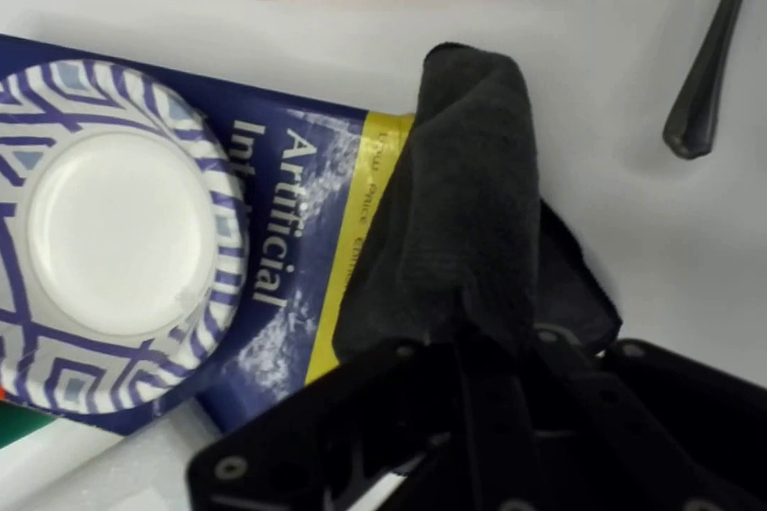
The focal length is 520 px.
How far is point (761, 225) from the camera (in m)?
0.250
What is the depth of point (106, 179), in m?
0.252
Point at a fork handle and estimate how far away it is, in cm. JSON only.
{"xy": [703, 86], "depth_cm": 24.7}
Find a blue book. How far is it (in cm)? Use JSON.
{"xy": [295, 212], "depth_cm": 24.0}
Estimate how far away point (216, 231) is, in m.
0.211
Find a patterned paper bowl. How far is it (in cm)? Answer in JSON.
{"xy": [118, 233], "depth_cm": 25.4}
